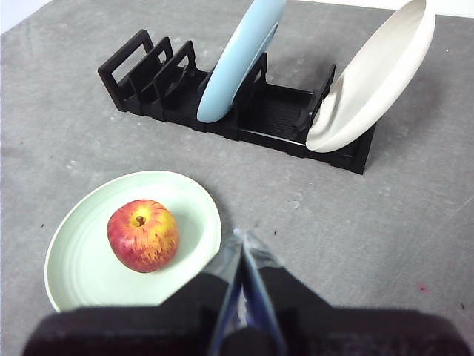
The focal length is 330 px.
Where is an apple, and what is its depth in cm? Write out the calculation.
Position in the image: (142, 230)
Edge pixels: (128, 203), (160, 268)
Apparent size = √((160 - 128)² + (268 - 203)²) = 72 px
Physical size ≈ 7.7 cm
Depth = focal length · physical size / apparent size = 330 · 7.7 / 72 = 35.3 cm
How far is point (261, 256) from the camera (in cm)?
10.7
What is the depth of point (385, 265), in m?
0.352
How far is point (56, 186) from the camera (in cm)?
46.8
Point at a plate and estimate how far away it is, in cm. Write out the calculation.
Position in the image: (84, 274)
Edge pixels: (49, 244), (220, 233)
Apparent size = √((220 - 49)² + (244 - 233)²) = 171 px
Physical size ≈ 19.2 cm
Depth = focal length · physical size / apparent size = 330 · 19.2 / 171 = 37.1 cm
